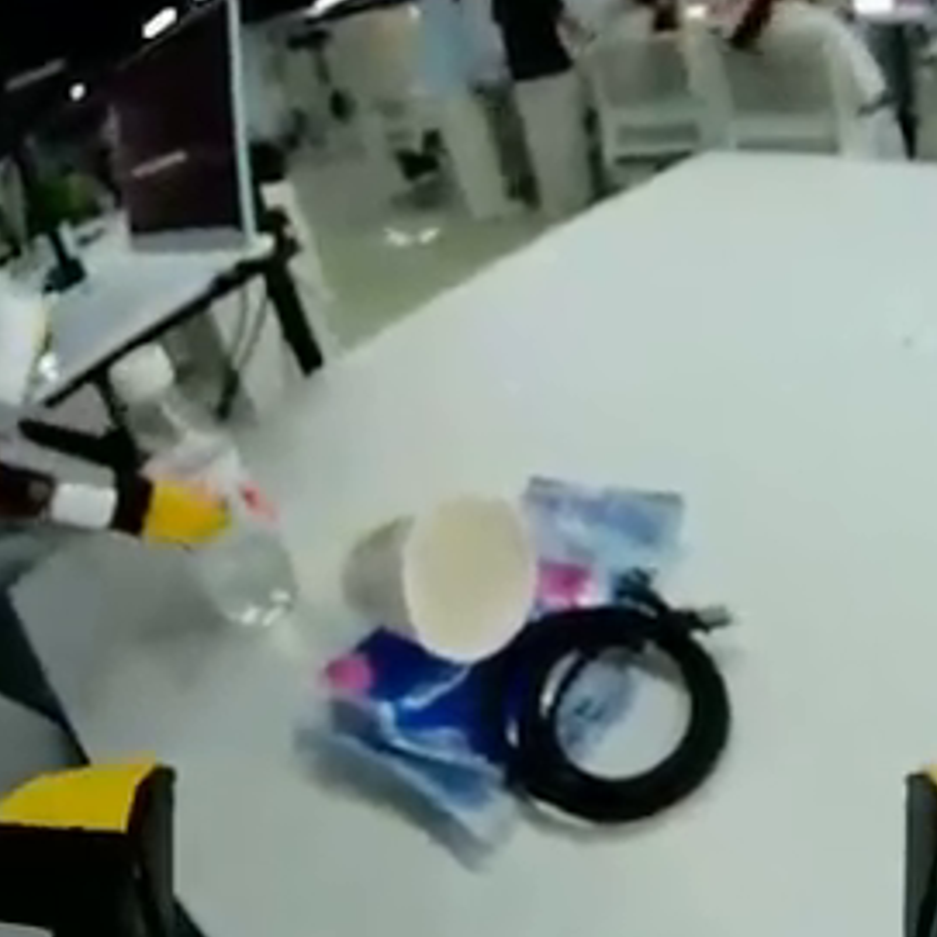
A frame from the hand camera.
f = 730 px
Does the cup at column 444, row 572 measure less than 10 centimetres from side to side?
yes
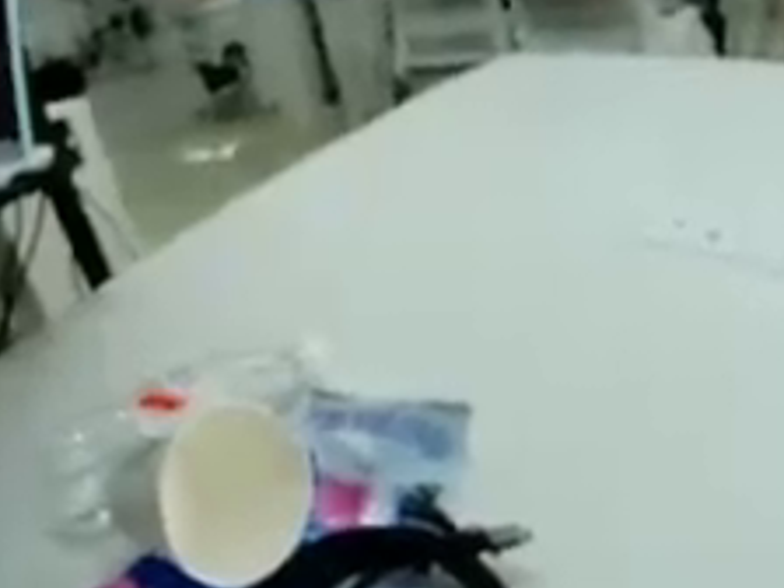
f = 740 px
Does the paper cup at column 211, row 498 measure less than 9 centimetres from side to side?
yes
